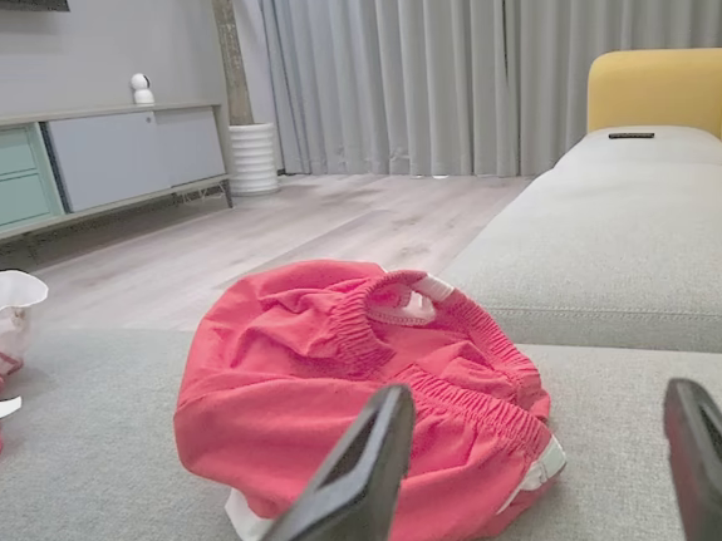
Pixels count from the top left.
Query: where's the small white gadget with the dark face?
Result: It's on top of the long low cabinet at the left.
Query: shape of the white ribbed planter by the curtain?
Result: roughly cylindrical, with horizontal ridges
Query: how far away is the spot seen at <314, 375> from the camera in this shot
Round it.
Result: ~0.3 m
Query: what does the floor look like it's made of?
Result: It looks like pale wood or wood-look planks.
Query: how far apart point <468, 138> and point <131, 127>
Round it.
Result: ~1.9 m
